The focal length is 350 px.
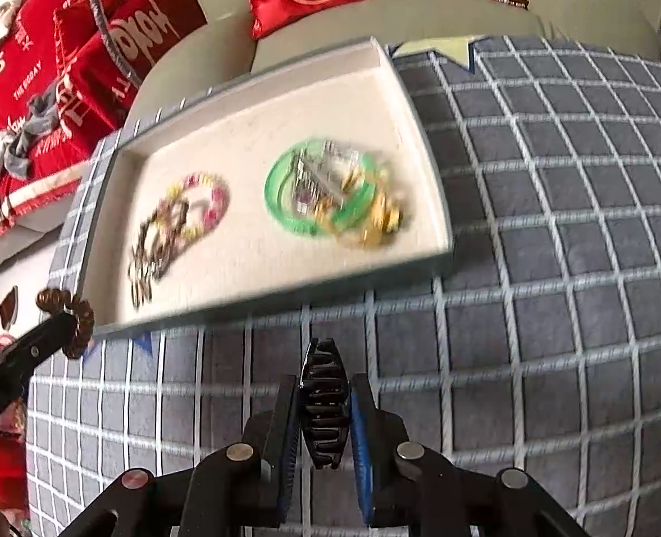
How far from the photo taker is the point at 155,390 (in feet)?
0.726

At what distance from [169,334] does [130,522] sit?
20.7 centimetres

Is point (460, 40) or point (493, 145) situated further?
point (460, 40)

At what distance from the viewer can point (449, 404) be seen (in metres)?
0.163

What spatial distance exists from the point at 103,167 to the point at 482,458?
1.654ft

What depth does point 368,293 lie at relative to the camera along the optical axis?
19.9 centimetres

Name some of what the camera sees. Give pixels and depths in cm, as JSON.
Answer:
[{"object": "grey checked tablecloth", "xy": [584, 264], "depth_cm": 16.4}]

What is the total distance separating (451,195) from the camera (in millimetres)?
206

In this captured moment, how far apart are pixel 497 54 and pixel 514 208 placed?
0.169 meters

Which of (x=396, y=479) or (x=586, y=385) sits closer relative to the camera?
(x=396, y=479)

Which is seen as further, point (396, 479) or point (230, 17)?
point (230, 17)

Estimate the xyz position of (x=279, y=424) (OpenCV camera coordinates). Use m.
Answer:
(-0.013, 0.041, 0.084)

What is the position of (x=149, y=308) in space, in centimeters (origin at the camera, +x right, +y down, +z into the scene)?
(-14.4, 2.9, 24.7)

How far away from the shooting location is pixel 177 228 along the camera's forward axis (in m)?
0.259

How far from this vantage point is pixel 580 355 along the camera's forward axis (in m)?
0.148

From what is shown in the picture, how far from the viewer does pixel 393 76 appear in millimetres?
223

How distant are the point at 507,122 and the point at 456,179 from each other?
70 millimetres

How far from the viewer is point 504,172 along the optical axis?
0.660ft
